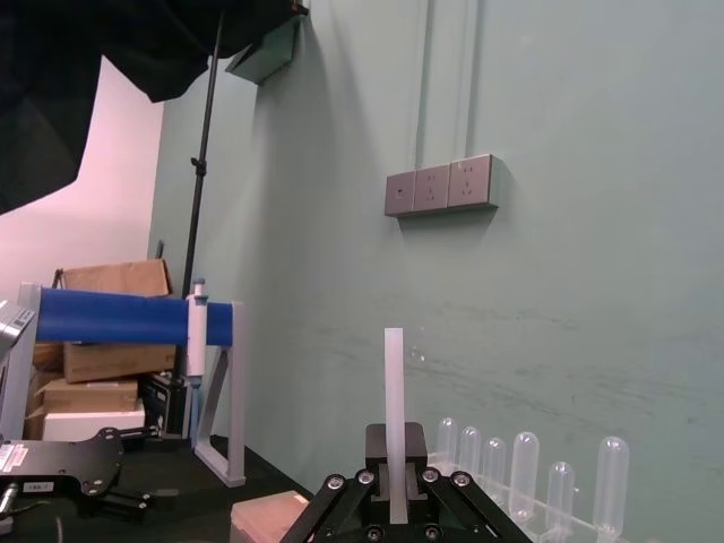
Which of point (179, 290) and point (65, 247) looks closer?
point (179, 290)

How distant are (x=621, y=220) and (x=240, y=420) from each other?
63.5cm

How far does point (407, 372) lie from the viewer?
0.905 meters

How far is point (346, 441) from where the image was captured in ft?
3.379

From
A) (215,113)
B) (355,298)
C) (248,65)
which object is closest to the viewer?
(355,298)

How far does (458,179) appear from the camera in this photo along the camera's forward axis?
81.6 centimetres

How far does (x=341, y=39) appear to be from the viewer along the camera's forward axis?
1.214 meters

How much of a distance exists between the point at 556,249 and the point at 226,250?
1262 mm

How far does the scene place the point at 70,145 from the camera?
1.169 m

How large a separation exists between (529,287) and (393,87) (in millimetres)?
587

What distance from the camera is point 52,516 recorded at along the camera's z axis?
20.94 inches

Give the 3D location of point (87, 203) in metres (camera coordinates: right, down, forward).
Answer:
(-1.431, -0.389, 2.267)

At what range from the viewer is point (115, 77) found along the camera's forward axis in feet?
7.649

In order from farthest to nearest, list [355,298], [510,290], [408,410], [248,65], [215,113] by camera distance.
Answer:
[215,113] → [248,65] → [355,298] → [408,410] → [510,290]

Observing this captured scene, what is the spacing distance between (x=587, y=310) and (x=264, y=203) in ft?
3.562

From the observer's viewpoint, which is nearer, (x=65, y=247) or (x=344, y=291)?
(x=344, y=291)

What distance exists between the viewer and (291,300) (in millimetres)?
1270

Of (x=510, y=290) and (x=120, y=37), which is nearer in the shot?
(x=510, y=290)

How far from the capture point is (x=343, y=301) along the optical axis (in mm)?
1089

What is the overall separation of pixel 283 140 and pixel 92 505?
121.1 cm

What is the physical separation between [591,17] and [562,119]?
0.159 meters

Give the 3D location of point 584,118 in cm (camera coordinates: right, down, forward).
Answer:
(33.5, -24.8, 68.1)

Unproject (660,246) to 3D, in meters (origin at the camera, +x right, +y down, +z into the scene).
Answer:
(0.390, -0.043, 0.586)
